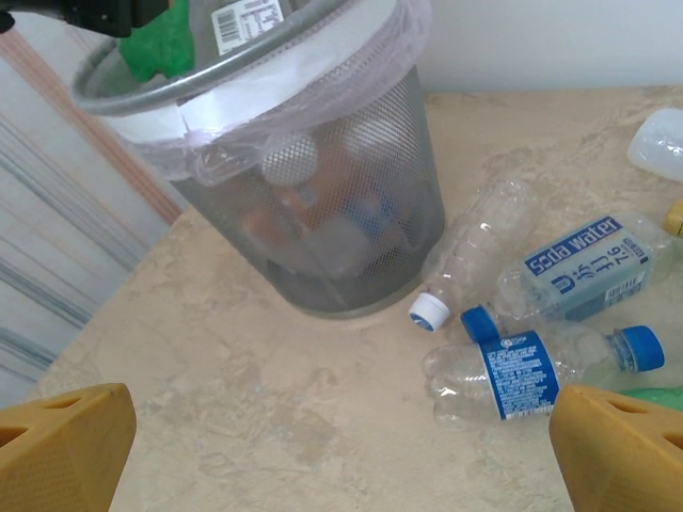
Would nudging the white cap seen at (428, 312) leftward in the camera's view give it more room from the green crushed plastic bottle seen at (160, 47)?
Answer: No.
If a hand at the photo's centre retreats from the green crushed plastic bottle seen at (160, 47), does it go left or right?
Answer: Right.
